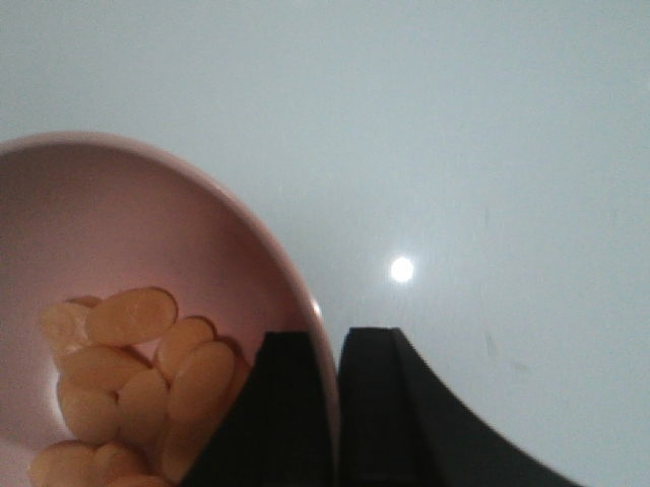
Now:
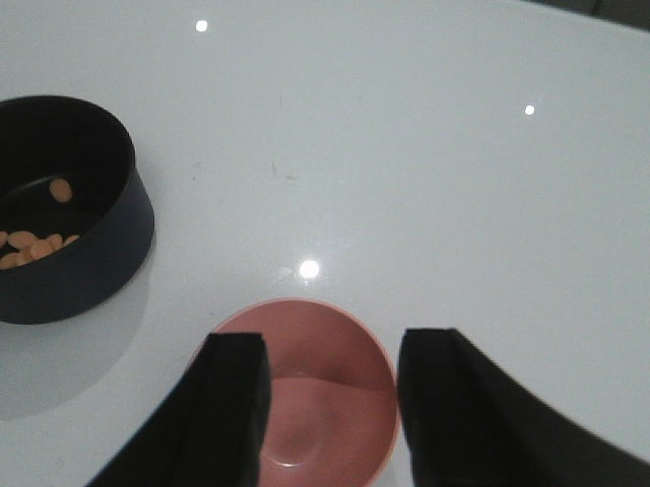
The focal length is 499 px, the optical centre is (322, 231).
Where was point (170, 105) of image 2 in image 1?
[327, 207]
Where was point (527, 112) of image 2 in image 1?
out of view
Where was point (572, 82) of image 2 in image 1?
out of view
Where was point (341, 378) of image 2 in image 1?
out of view
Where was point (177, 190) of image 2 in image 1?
hidden
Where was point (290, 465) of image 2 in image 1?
out of view
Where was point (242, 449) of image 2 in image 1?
on the gripper
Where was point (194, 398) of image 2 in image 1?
on the gripper
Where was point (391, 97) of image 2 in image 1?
out of view
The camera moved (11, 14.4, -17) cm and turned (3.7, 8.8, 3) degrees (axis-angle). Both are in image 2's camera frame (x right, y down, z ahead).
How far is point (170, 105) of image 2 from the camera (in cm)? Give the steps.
Same point in image 1: (327, 207)
Lens distortion: small
Corrected for the turn = (327, 207) rotated by (-3.7, -8.8, -3) degrees = (249, 241)
Parallax in y = 241 - 105 = 136 px
Pixels from centre = 241 - 231 = 10 px
Depth = (focal length * move down - pixels from centre * move ahead) / parallax = (499 * 14.4 - 10 * (-17)) / 136 = (7185.6 - (-170)) / 136 = 7355.6 / 136 = 54.1 cm
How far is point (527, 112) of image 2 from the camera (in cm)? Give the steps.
Same point in image 1: out of view, so can't triangulate
Depth ~ 54.5 cm
